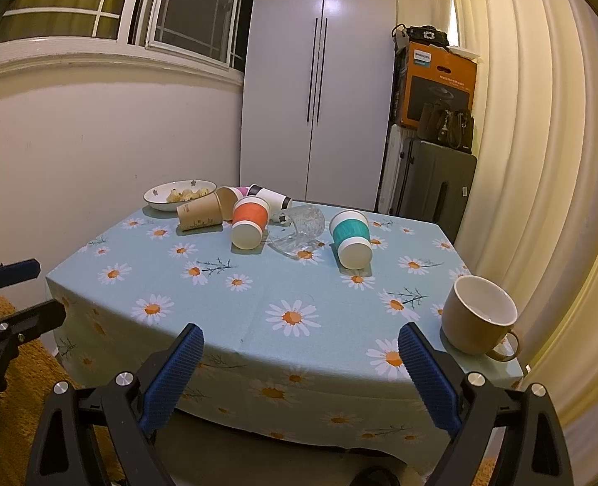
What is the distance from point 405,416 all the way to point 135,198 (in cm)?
108.4

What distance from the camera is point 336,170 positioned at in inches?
67.55

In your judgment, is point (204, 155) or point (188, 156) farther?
point (204, 155)

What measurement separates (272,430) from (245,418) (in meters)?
0.052

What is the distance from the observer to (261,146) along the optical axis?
1.724 metres

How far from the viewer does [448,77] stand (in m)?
1.035

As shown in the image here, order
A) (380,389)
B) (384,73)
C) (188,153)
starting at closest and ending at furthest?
(380,389)
(188,153)
(384,73)

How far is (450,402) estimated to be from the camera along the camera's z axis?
5.8 centimetres

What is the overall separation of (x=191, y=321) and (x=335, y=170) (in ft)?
5.242

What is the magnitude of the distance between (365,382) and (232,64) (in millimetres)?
1844

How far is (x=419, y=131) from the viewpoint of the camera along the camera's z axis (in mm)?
1163

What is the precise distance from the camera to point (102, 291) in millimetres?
304

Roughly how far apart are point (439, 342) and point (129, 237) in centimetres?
58.8

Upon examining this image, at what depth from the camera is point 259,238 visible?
43.6cm

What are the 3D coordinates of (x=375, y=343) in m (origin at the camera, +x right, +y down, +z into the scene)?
(0.090, 0.117, 0.274)

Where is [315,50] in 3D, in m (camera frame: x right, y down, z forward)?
(0.110, -1.292, 1.350)

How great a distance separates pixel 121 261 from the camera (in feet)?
1.238

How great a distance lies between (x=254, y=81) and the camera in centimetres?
151.1

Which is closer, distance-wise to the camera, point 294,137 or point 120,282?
point 120,282

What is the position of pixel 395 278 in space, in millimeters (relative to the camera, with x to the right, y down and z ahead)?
(160, 57, 400)

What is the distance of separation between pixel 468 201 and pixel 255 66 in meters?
1.596

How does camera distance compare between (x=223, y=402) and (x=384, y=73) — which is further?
(x=384, y=73)

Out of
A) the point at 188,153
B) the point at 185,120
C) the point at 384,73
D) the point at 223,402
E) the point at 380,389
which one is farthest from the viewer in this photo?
the point at 384,73
